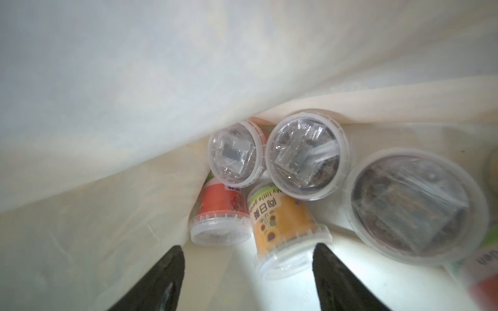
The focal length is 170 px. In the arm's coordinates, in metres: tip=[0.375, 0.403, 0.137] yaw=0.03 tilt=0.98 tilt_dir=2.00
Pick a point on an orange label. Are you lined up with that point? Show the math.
Orange label: at (282, 219)
Spot straight below the gripper: (280, 249)
Gap right in the picture ≈ 0.002 m
Gap up in the picture ≈ 0.021 m
Picture right, in the arm's axes = (cos(yaw), sin(yaw)) = (cos(0.03), sin(0.03)) = (1.000, 0.030)
Picture up, in the arm's axes = (-sin(yaw), cos(yaw)) = (-0.030, 1.000)
Move = gap right · picture right + gap up · picture up = 0.002 · (1.000, 0.030) + 0.021 · (-0.030, 1.000) = (0.001, 0.021) m
Target = tip + move = (0.375, 0.403) + (0.001, 0.021) = (0.376, 0.424) m
Distance to move = √(0.001² + 0.021²) = 0.021 m
Lined up (within 0.02 m)? 0.021 ≥ 0.02, so no
